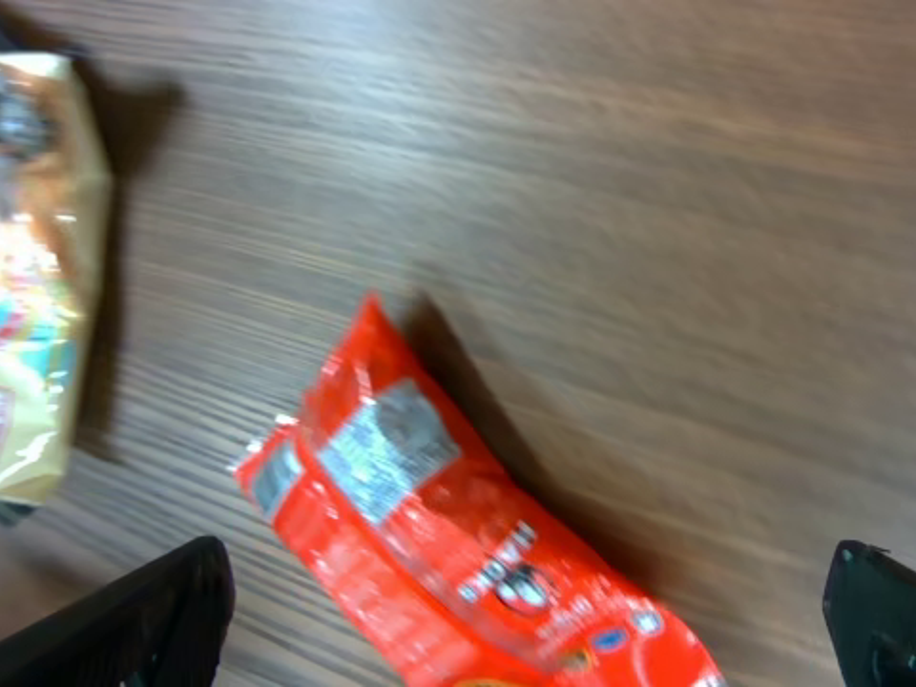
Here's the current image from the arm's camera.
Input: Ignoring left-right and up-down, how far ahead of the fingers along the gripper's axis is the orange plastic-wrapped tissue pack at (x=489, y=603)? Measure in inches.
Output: 3 in
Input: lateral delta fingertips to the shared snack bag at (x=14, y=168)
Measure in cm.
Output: left by 19 cm
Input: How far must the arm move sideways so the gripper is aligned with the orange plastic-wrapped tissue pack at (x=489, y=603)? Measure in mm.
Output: left by 13 mm
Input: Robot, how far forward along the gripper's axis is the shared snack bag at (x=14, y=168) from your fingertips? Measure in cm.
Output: 16 cm
